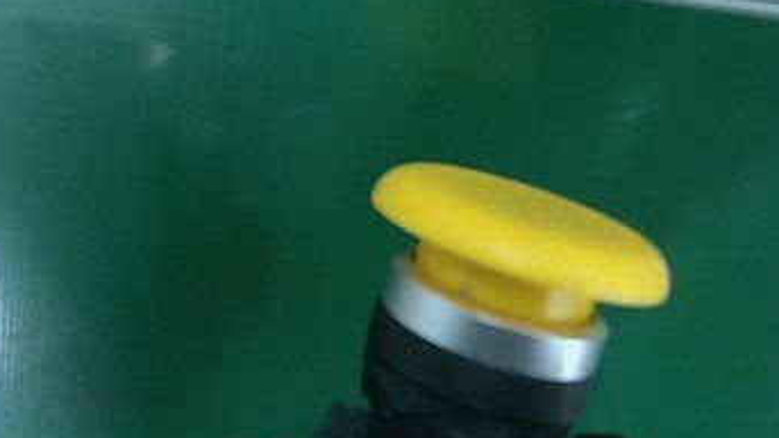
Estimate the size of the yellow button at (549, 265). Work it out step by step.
Physical size ≈ 4.1 cm
Opposite edges: (373, 199), (656, 305)
Apparent size = √((656 − 373)² + (305 − 199)²) = 302 px
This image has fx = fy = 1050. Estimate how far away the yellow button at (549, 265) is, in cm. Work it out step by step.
Distance = focal length × physical size ÷ apparent size = 1050 × 4.1 ÷ 302 = 14.3 cm
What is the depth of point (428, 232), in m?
0.145
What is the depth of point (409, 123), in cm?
17.2
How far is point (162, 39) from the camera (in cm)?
16.5
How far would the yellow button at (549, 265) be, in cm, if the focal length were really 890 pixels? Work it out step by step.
Distance = focal length × physical size ÷ apparent size = 890 × 4.1 ÷ 302 = 12.1 cm
